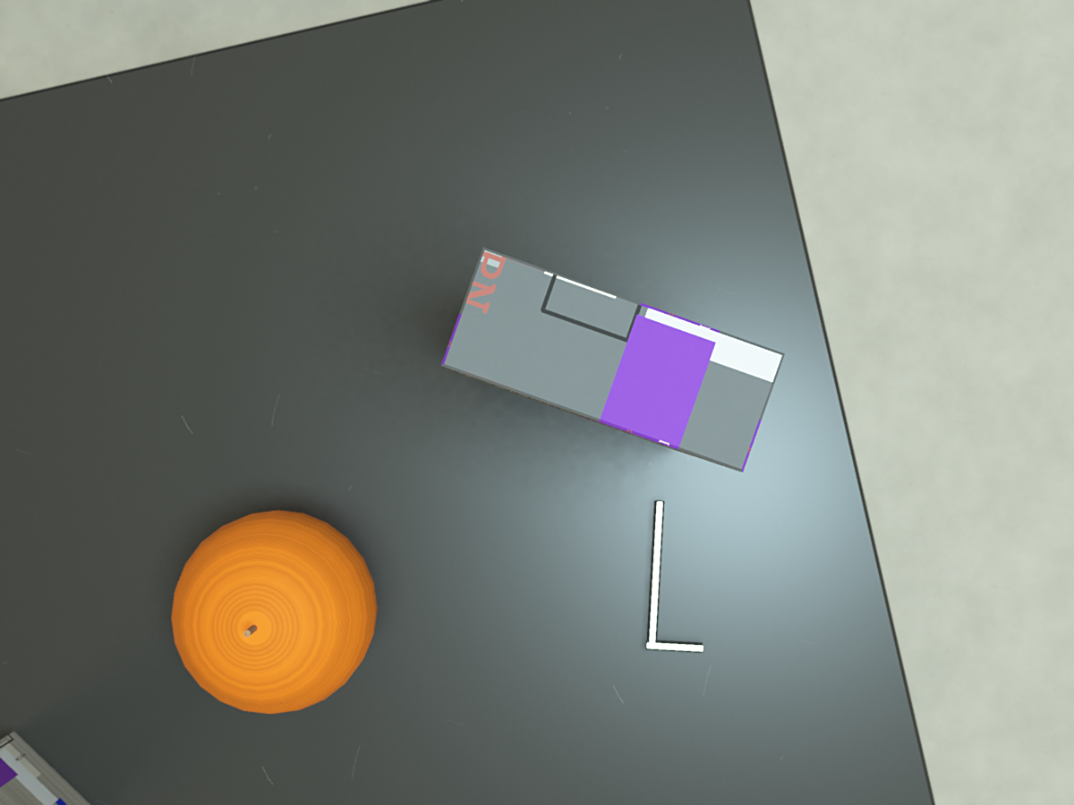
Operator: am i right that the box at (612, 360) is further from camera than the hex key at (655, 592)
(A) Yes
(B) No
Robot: B
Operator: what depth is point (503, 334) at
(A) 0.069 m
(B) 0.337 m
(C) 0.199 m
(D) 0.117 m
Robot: B
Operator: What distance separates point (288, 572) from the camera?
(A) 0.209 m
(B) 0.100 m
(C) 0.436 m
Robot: C
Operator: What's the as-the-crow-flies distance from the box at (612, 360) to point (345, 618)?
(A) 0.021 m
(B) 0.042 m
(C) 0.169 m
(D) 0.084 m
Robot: C
